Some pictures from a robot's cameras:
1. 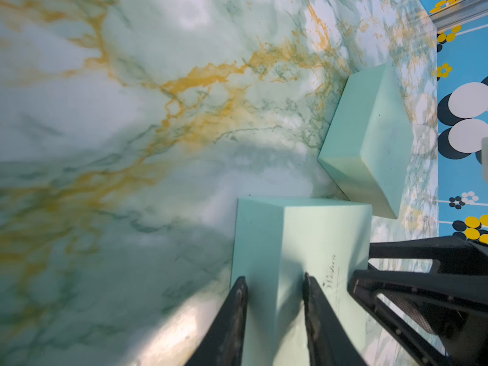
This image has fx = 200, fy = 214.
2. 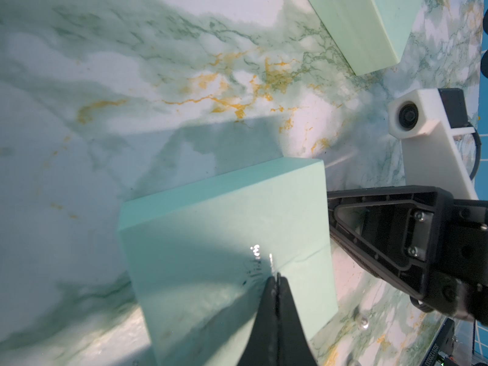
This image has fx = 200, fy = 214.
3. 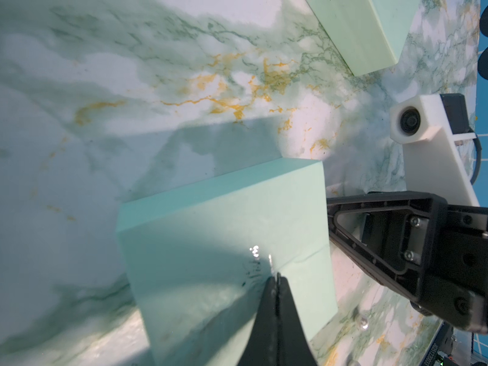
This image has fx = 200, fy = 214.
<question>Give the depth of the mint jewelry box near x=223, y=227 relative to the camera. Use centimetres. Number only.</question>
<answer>8.1</answer>
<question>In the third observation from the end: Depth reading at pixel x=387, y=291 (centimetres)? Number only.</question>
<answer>11.4</answer>
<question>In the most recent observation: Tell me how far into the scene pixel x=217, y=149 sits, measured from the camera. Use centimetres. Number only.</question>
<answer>11.4</answer>
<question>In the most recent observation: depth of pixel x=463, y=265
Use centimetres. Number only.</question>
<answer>10.6</answer>
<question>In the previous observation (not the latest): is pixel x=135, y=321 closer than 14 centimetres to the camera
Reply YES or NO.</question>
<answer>YES</answer>
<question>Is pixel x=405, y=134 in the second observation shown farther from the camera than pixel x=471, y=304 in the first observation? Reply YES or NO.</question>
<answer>YES</answer>
